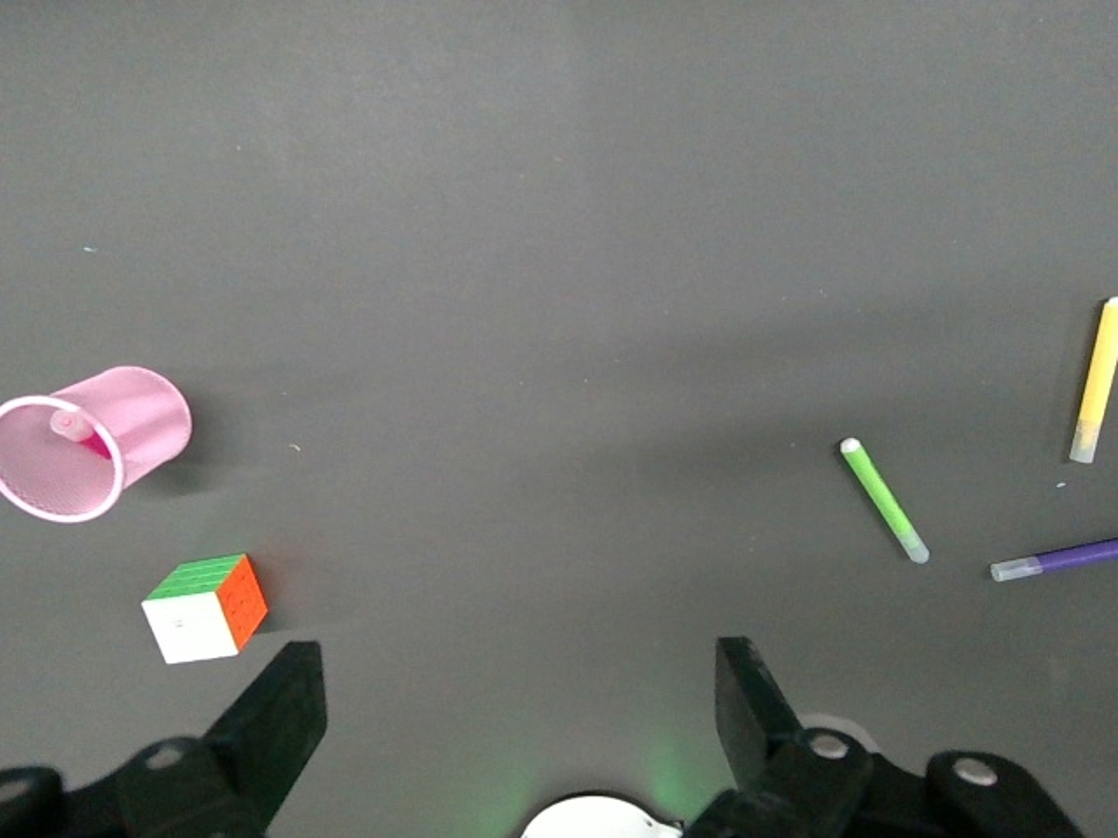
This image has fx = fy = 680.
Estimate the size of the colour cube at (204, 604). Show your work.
True size ≈ 8.4 cm
Endpoints: (189, 563), (224, 656)
Size in pixels = √((224 - 189)² + (656 - 563)²) = 99 px
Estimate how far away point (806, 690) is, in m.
0.623
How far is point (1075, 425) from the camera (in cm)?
53.6
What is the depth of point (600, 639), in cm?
60.4
